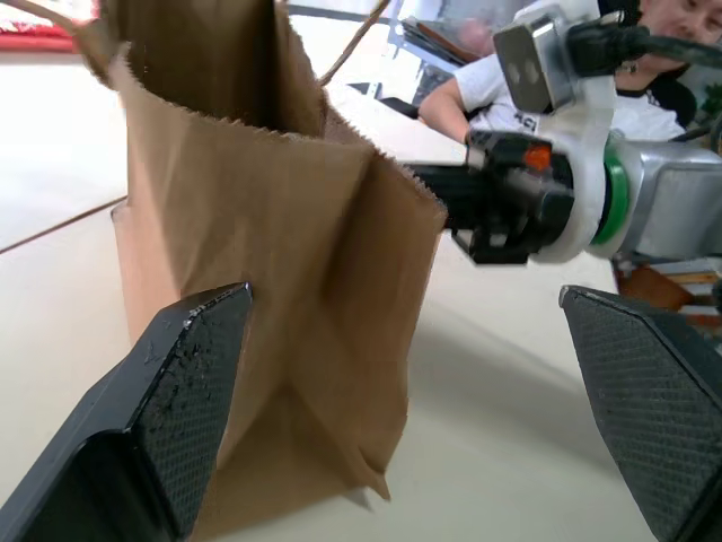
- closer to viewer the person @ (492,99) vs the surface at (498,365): The surface at (498,365).
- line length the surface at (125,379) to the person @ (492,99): 991 mm.
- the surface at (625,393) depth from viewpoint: 77 mm.
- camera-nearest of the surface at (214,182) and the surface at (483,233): The surface at (214,182).
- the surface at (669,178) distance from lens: 201 mm.
